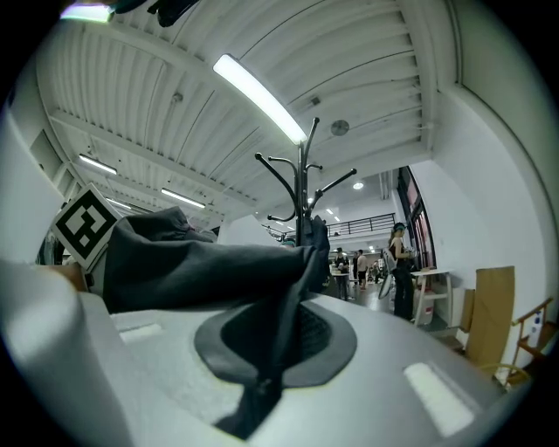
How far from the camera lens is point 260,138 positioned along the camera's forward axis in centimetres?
175.0

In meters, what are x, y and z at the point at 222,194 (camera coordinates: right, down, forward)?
(-1.389, -0.684, 2.981)

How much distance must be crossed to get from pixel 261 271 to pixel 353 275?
5.436 meters

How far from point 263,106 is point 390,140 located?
191.8 cm

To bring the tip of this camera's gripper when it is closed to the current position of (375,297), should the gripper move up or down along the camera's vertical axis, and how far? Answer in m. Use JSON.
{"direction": "down", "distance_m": 1.930}

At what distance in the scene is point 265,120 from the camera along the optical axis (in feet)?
4.798

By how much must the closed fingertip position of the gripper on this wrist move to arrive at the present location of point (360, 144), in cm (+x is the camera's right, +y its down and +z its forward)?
(123.7, -125.8, 156.9)

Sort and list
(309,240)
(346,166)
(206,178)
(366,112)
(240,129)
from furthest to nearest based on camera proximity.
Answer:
(206,178)
(346,166)
(240,129)
(366,112)
(309,240)

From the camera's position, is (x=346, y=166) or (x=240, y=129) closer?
(x=240, y=129)

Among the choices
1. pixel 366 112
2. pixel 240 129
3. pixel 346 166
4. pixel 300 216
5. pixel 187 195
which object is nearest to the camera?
pixel 300 216

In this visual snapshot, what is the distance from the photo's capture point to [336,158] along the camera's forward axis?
202.6cm

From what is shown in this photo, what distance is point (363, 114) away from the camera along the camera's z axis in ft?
4.028

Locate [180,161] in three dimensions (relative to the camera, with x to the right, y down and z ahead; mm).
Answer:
(-1991, -1214, 2128)

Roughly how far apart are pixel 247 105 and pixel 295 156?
3.367ft

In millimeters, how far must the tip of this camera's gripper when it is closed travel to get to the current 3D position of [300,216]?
340

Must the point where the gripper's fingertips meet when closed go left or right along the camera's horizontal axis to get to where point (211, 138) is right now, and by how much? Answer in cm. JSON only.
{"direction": "left", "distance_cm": 105.5}

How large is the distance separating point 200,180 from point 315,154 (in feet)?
7.796

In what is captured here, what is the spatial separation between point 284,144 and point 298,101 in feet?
2.235

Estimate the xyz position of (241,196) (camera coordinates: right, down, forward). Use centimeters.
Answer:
(-99.4, -66.4, 327.9)

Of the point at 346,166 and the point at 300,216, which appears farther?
the point at 346,166

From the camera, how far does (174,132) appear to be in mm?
1501

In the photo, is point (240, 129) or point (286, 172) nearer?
point (240, 129)

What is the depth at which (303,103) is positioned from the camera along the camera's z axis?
1227mm

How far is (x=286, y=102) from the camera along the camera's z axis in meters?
1.228

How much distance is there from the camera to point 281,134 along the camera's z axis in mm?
1666

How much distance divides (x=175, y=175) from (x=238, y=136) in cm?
176.9

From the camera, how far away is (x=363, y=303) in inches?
100.30
